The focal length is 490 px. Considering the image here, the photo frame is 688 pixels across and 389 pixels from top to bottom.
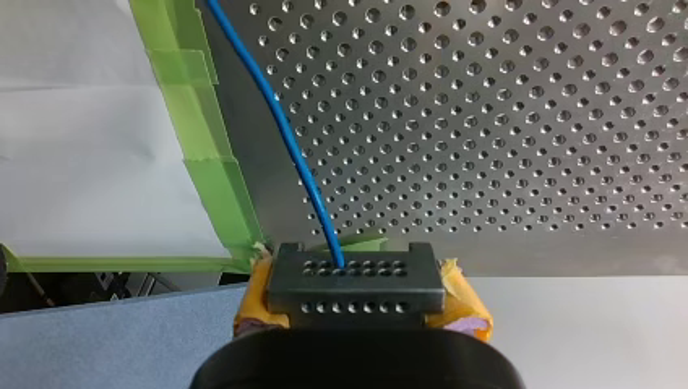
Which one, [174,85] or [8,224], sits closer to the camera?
[174,85]

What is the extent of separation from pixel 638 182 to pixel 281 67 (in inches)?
10.72

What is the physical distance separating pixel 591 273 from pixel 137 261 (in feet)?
1.450

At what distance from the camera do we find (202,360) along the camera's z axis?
0.548 metres

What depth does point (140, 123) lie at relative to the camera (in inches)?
14.54

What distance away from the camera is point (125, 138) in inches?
15.05

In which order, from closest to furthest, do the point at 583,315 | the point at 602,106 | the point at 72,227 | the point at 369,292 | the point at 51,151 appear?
the point at 369,292 → the point at 602,106 → the point at 51,151 → the point at 72,227 → the point at 583,315

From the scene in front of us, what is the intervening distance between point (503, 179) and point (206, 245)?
27.8 cm

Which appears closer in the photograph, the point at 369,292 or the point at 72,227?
the point at 369,292

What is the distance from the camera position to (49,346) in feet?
1.718

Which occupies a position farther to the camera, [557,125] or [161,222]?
[161,222]

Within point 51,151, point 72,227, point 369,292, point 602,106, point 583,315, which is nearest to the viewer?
point 369,292

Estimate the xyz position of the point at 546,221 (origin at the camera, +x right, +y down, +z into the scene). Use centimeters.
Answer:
(16.4, 1.1, 40.1)

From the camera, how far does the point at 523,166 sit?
364 mm

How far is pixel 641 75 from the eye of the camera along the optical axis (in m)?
0.303

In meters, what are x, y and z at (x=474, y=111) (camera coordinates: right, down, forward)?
(0.087, -0.066, 0.332)

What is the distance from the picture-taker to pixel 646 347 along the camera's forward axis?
652 millimetres

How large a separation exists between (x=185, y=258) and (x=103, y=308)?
10.0cm

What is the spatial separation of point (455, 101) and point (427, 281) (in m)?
0.231

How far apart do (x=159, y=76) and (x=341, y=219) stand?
0.592 ft

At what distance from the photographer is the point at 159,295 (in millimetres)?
502

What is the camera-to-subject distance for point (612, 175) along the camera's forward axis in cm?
36.1

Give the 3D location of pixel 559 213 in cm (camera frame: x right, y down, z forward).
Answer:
(17.1, 0.4, 39.3)
